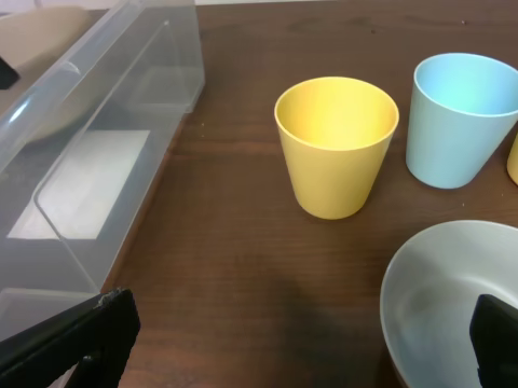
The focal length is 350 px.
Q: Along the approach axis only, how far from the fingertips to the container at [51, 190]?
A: about 7.8 cm
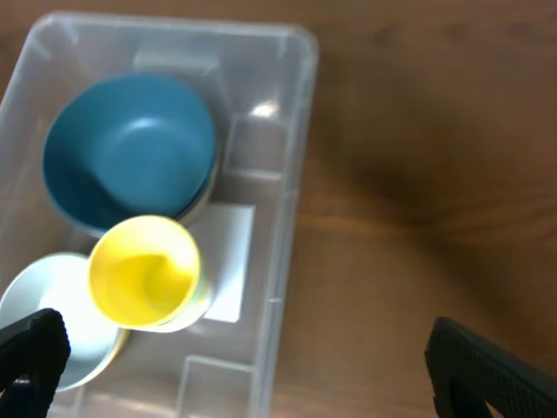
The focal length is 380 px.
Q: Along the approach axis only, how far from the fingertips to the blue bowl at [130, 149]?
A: about 32.8 cm
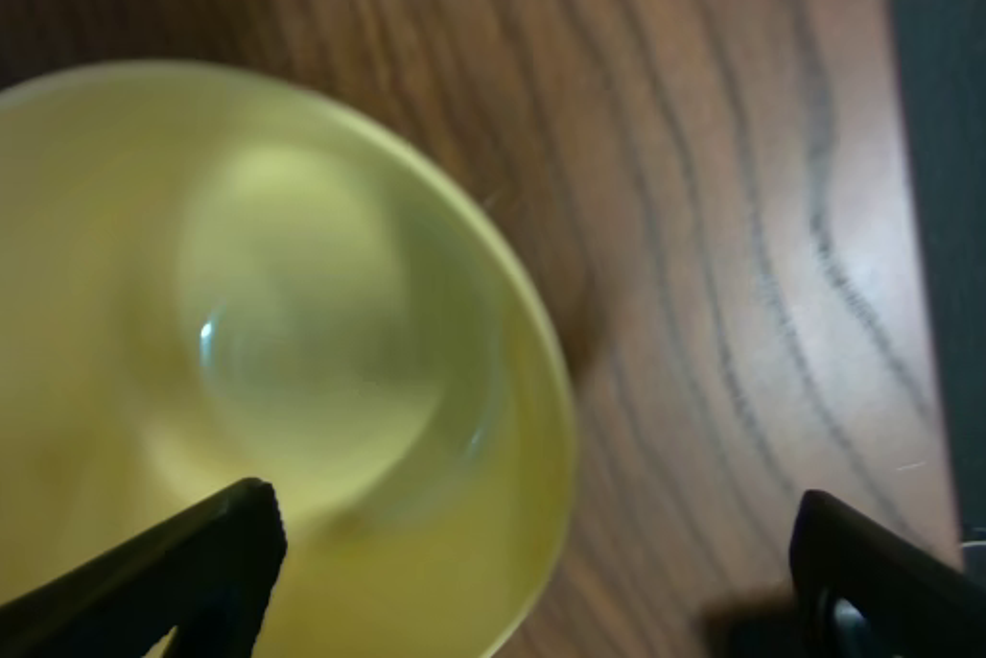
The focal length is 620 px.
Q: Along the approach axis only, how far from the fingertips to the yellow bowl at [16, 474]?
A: about 1.6 cm
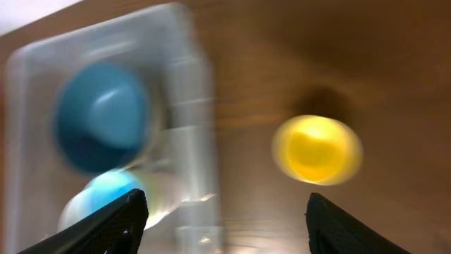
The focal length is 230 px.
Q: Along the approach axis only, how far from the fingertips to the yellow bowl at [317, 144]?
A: about 15.9 cm
